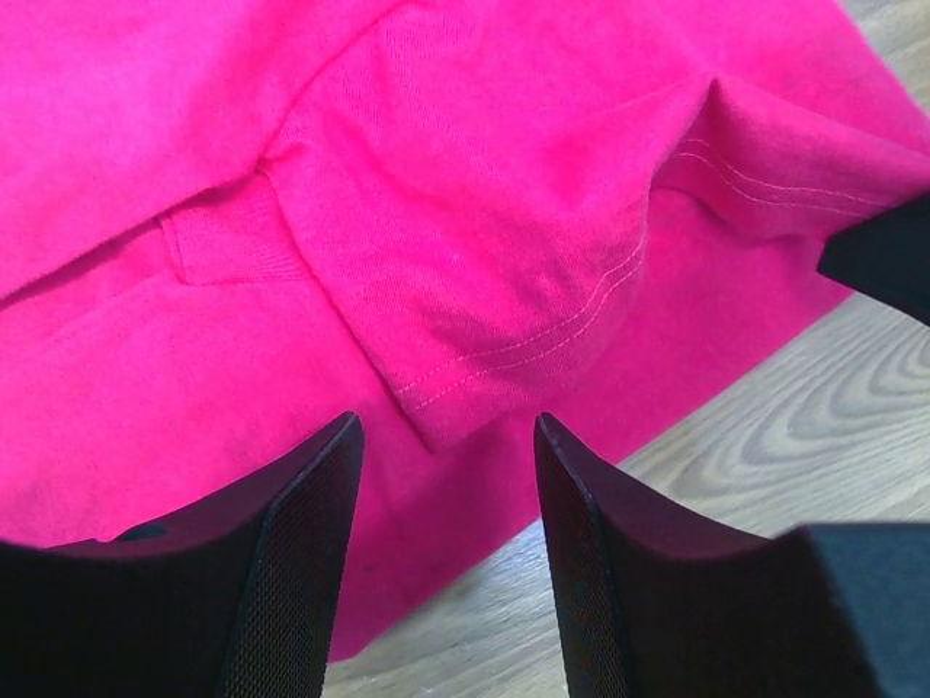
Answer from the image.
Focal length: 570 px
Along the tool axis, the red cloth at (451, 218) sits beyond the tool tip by 4.2 centimeters.
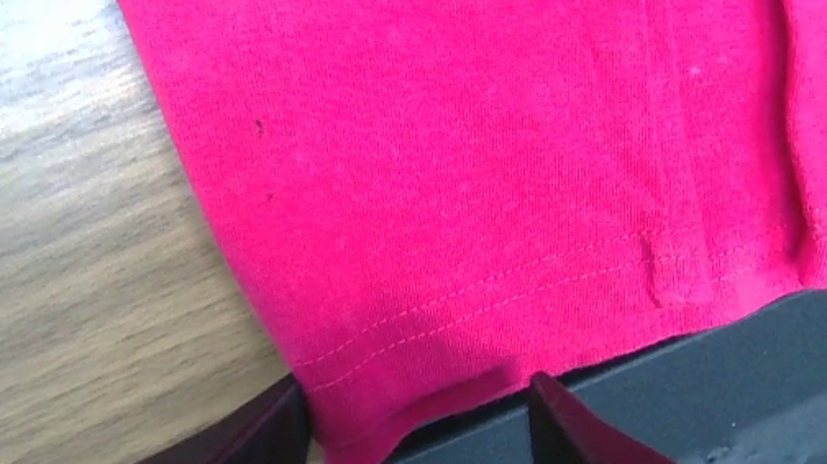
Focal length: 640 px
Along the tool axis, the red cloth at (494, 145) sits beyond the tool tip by 3.2 centimeters.
